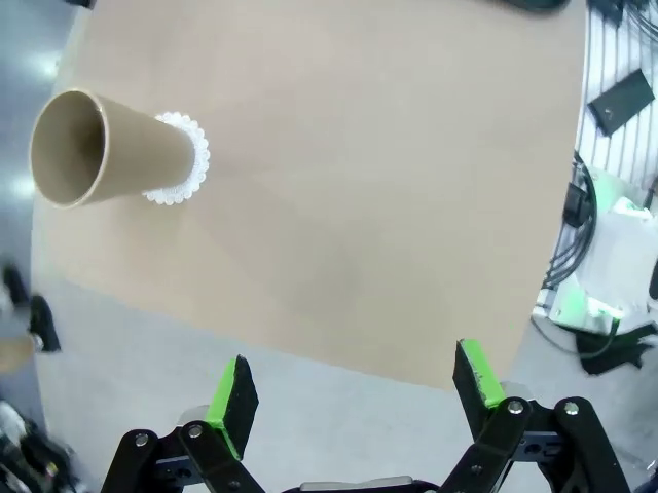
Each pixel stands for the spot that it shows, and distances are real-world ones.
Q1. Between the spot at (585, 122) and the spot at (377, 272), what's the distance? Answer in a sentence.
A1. My estimate is 16.2 in.

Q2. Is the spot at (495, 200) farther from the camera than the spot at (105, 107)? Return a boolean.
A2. true

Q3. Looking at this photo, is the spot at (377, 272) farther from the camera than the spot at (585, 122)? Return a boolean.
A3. false

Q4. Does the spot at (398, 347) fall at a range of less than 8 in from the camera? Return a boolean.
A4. false

